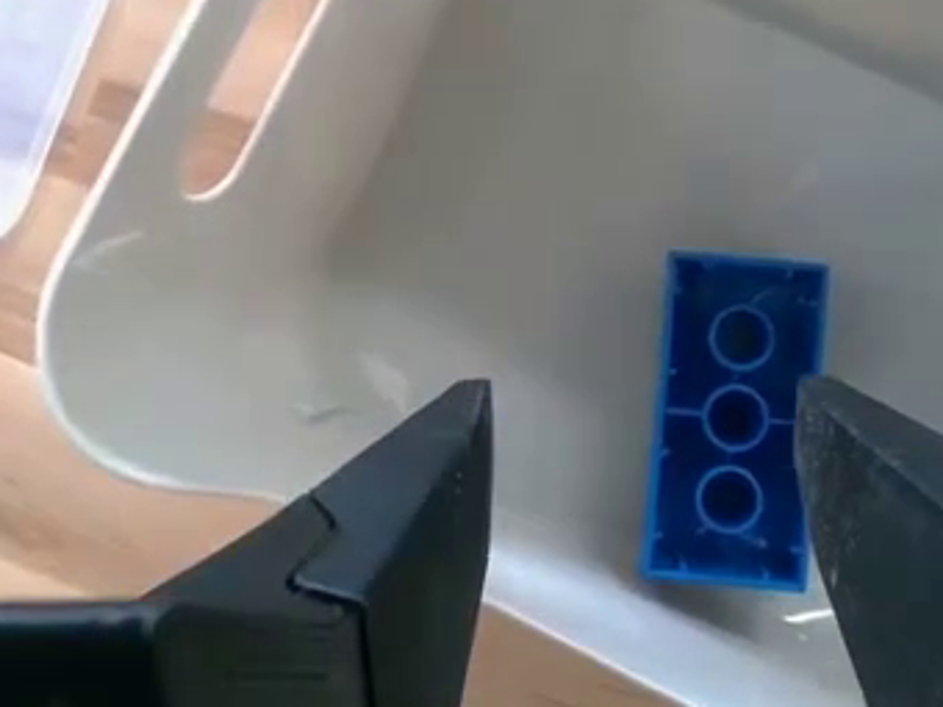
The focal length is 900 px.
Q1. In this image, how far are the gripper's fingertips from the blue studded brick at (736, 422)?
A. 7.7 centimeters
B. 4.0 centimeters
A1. A

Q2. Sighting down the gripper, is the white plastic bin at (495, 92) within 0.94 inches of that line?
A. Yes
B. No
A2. B

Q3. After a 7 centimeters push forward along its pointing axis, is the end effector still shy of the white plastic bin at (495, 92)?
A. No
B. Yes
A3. B

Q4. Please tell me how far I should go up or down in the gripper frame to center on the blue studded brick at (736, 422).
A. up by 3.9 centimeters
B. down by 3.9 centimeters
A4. B

